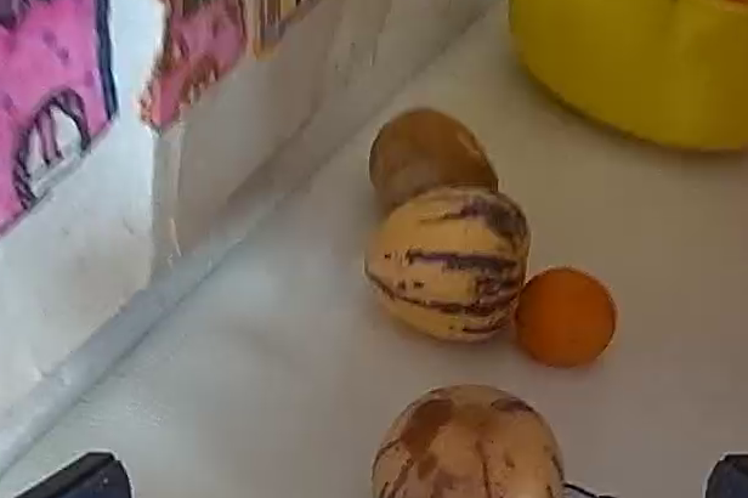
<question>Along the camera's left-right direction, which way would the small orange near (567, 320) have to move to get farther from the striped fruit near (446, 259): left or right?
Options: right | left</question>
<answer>right</answer>
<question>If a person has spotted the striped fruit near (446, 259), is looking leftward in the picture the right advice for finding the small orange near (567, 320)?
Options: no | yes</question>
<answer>no</answer>
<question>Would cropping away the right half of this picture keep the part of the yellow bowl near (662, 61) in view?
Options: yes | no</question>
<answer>no</answer>
